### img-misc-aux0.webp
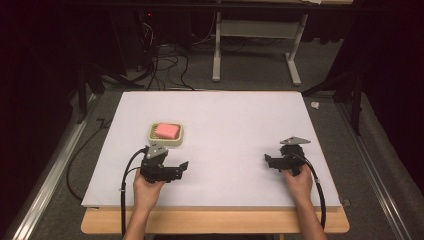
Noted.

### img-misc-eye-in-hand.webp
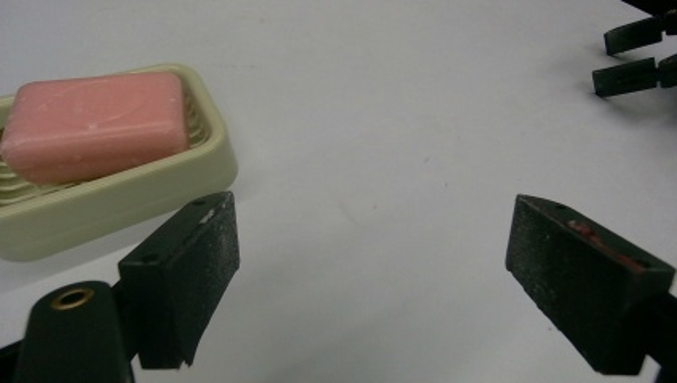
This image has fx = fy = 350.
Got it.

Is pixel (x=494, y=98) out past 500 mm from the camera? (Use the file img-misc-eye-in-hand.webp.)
Nope
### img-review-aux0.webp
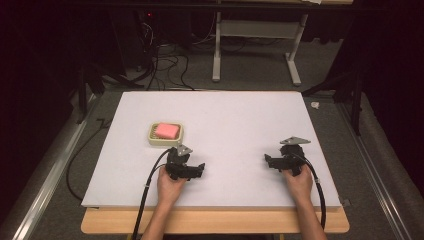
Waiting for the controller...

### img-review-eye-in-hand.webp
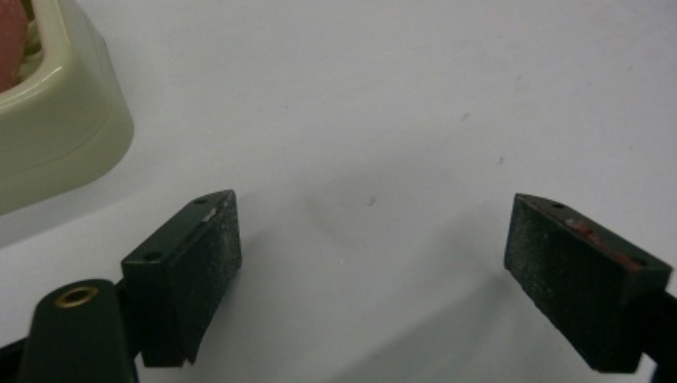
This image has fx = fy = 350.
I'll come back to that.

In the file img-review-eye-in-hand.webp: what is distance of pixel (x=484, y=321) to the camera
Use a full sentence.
The distance from the camera to pixel (x=484, y=321) comes out to 96 mm.
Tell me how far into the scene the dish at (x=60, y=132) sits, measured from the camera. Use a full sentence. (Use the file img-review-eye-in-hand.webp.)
In camera coordinates, the dish at (x=60, y=132) has a depth of 95 mm.
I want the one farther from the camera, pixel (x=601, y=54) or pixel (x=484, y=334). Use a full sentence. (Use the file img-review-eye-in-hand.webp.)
Of the pair pixel (x=601, y=54) and pixel (x=484, y=334), the one farther out is pixel (x=601, y=54).
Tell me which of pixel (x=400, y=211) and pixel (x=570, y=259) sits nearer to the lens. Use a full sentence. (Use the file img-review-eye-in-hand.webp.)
In the depth comparison of pixel (x=400, y=211) and pixel (x=570, y=259), the closer one is pixel (x=570, y=259).
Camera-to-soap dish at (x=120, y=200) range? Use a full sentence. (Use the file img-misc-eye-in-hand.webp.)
The camera sees the soap dish at (x=120, y=200) at a depth of 167 mm.
